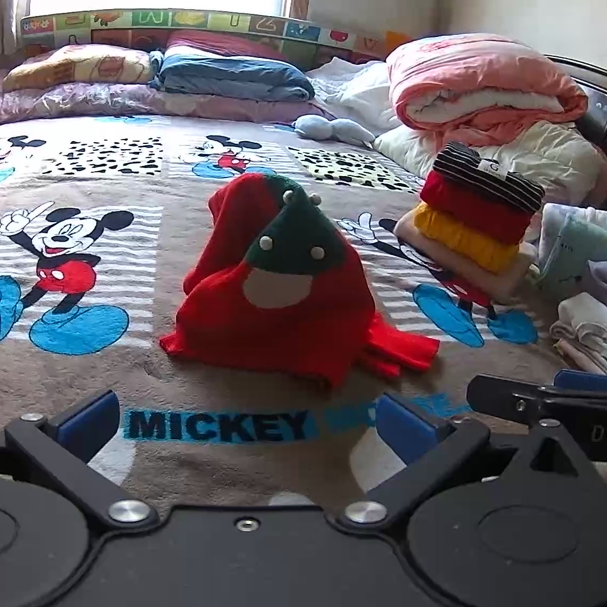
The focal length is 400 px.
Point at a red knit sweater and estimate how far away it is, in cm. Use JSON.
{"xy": [279, 321], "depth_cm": 38.9}
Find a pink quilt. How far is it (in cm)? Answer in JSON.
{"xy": [483, 90], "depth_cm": 82.3}
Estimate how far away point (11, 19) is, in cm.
118.0
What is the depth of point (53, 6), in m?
1.295
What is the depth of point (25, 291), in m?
0.445
